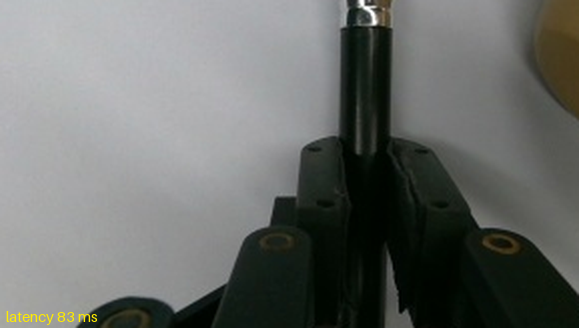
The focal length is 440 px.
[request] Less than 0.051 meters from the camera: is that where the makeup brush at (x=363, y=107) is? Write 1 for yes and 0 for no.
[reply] 0
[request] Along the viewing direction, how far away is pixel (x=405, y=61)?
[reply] 0.105 meters.
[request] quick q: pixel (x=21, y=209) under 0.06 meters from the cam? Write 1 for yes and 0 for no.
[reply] 0
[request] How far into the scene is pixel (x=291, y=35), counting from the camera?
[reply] 0.107 meters.
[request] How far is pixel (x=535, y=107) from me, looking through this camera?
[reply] 0.103 meters.
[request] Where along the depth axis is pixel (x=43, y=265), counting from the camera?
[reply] 0.115 meters.
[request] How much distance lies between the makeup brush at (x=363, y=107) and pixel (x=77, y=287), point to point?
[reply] 0.085 meters.
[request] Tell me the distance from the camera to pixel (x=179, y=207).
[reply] 0.111 meters.
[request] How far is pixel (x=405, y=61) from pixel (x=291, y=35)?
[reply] 0.029 meters.
